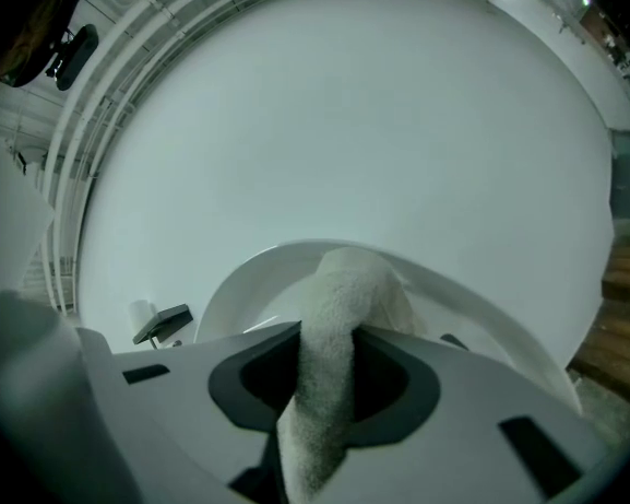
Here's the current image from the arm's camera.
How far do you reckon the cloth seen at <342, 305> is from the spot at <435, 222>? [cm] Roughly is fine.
24
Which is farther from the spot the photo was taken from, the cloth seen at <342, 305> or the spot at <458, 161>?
spot at <458, 161>
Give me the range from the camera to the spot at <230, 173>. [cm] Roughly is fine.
34
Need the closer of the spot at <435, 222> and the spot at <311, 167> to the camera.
spot at <435, 222>
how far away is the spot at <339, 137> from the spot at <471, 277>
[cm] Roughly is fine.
35
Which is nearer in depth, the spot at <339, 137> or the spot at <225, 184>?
spot at <339, 137>
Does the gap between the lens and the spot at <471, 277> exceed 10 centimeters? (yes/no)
Yes
